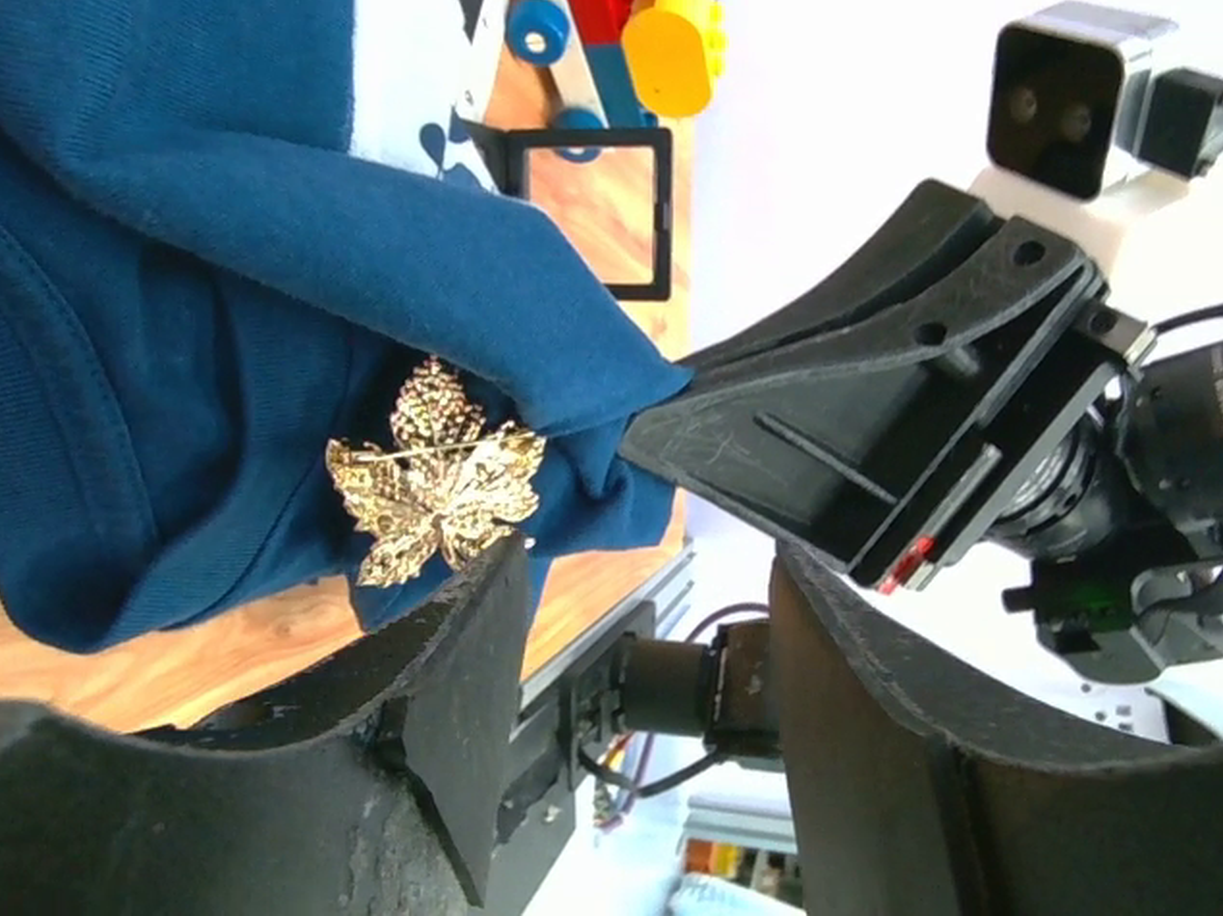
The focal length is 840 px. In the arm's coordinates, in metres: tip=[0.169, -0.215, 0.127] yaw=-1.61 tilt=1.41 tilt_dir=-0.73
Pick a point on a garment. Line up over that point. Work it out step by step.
Garment: pixel (114, 243)
Going straight down, the gripper lands at: (403, 546)
Gap right in the image ~ -0.045 m
Gap up in the image ~ 0.049 m
Image right, in the arm's axes = (cos(yaw), sin(yaw)) = (cos(-1.61), sin(-1.61)) = (-0.039, -0.999)
Image up, in the arm's axes = (-sin(yaw), cos(yaw)) = (0.999, -0.039)
Move = gap right * image right + gap up * image up = -0.045 * (-0.039, -0.999) + 0.049 * (0.999, -0.039) = (0.051, 0.043) m
Goal = tip + move = (0.169, -0.215) + (0.051, 0.043) = (0.220, -0.172) m
Distance to move = sqrt(0.051**2 + 0.043**2) = 0.067 m
Lined up before the move (within 0.02 m)? 0.067 >= 0.02, so no
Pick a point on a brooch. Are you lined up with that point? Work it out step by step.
Brooch: pixel (438, 475)
Going straight down, the gripper lands at: (403, 546)
Gap right in the image ~ -0.002 m
Gap up in the image ~ 0.014 m
Image right, in the arm's axes = (cos(yaw), sin(yaw)) = (cos(-1.61), sin(-1.61)) = (-0.039, -0.999)
Image up, in the arm's axes = (-sin(yaw), cos(yaw)) = (0.999, -0.039)
Move = gap right * image right + gap up * image up = -0.002 * (-0.039, -0.999) + 0.014 * (0.999, -0.039) = (0.014, 0.001) m
Goal = tip + move = (0.169, -0.215) + (0.014, 0.001) = (0.183, -0.214) m
Distance to move = sqrt(0.014**2 + 0.001**2) = 0.014 m
Lined up (within 0.02 m)? 0.014 < 0.02, so yes
